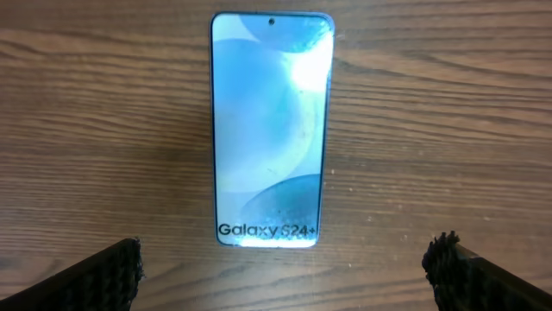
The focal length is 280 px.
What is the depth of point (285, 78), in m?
0.18
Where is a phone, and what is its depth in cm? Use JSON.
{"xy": [271, 47], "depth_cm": 17.1}
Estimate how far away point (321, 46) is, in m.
0.17
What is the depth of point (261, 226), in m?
0.20
